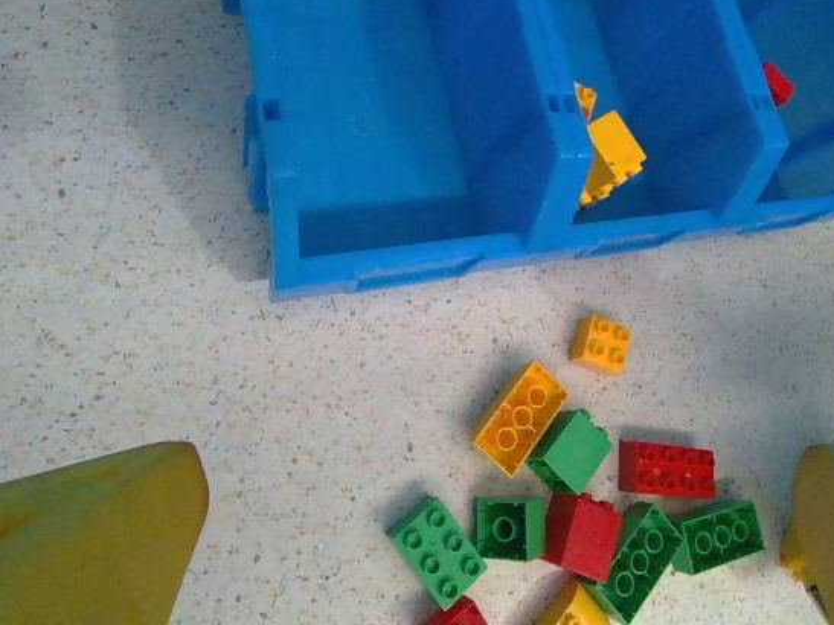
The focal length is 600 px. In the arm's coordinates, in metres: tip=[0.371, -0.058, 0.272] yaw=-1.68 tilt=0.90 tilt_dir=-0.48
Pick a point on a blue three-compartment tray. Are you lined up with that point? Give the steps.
Blue three-compartment tray: at (383, 93)
Spot straight below the gripper: (300, 470)
Error right in the image ≈ 0.027 m
Error up in the image ≈ 0.241 m
Image right, in the arm's axes = (cos(yaw), sin(yaw)) = (cos(-1.68), sin(-1.68)) = (-0.109, -0.994)
Image up, in the arm's axes = (-sin(yaw), cos(yaw)) = (0.994, -0.109)
Move = error right × image right + error up × image up = 0.027 × (-0.109, -0.994) + 0.241 × (0.994, -0.109) = (0.237, -0.053) m
Target = tip + move = (0.371, -0.058) + (0.237, -0.053) = (0.608, -0.111) m
Length of the move = √(0.237² + (-0.053)²) = 0.243 m
Lined up (within 0.02 m)? 0.243 ≥ 0.02, so no
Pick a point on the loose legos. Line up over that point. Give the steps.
Loose legos: at (580, 519)
Spot straight below the gripper: (300, 470)
Error right in the image ≈ 0.155 m
Error up in the image ≈ -0.024 m
Image right, in the arm's axes = (cos(yaw), sin(yaw)) = (cos(-1.68), sin(-1.68)) = (-0.109, -0.994)
Image up, in the arm's axes = (-sin(yaw), cos(yaw)) = (0.994, -0.109)
Move = error right × image right + error up × image up = 0.155 × (-0.109, -0.994) + (-0.024) × (0.994, -0.109) = (-0.041, -0.151) m
Target = tip + move = (0.371, -0.058) + (-0.041, -0.151) = (0.330, -0.209) m
Length of the move = √((-0.041)² + (-0.151)²) = 0.156 m
Lined up before the move (within 0.02 m)? 0.156 ≥ 0.02, so no
